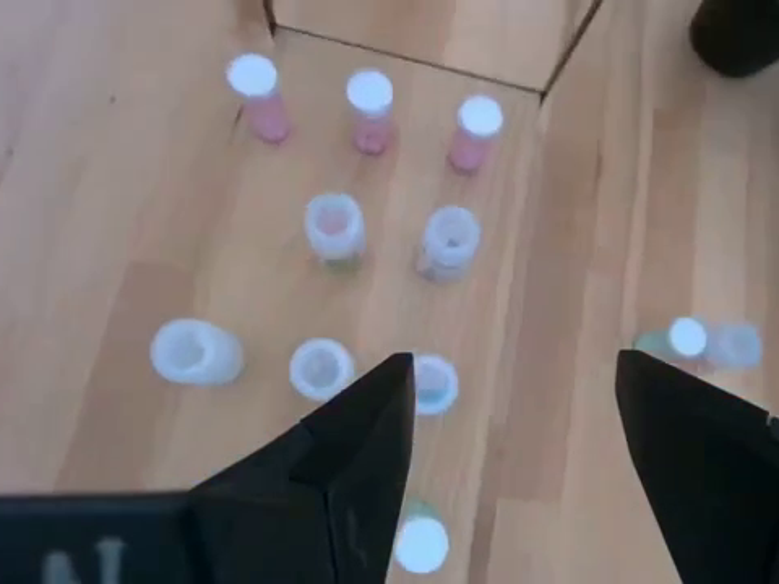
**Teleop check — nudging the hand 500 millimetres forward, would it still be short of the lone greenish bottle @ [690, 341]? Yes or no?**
No

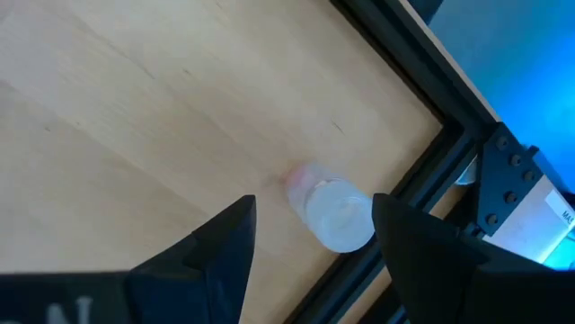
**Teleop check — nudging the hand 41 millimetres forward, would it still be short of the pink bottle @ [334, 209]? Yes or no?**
No

